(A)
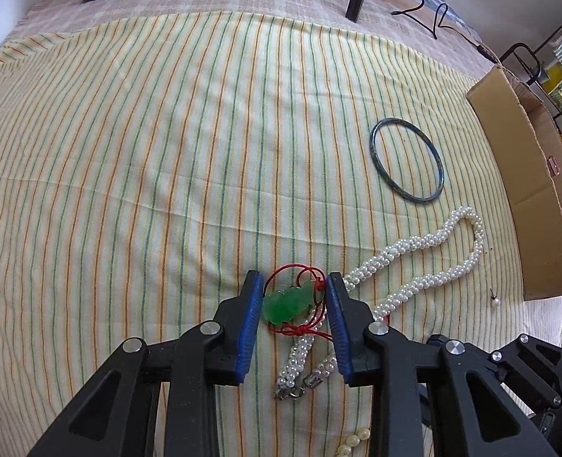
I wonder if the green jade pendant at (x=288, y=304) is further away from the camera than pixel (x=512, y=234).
No.

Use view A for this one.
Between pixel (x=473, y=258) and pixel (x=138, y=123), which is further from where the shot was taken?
pixel (x=473, y=258)

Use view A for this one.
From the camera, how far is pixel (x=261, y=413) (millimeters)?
107

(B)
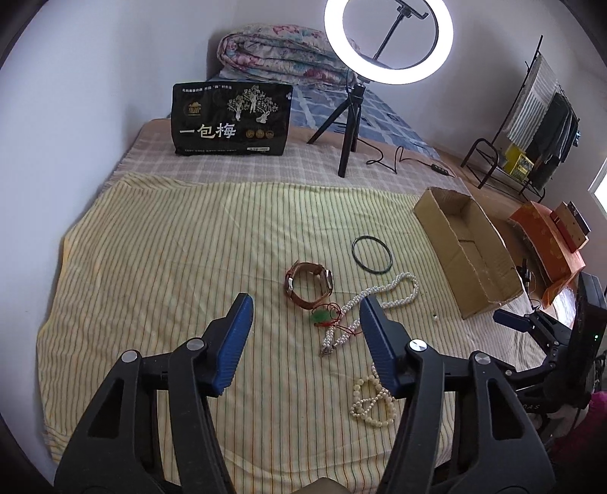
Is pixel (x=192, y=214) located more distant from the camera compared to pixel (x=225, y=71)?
No.

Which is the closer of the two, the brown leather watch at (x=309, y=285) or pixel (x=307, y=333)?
pixel (x=307, y=333)

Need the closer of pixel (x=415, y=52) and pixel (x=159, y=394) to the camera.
pixel (x=159, y=394)

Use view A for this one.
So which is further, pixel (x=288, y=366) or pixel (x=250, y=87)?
pixel (x=250, y=87)

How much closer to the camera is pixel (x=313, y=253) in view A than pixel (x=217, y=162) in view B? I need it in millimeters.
277

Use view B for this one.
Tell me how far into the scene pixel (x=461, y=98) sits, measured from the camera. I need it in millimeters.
1402

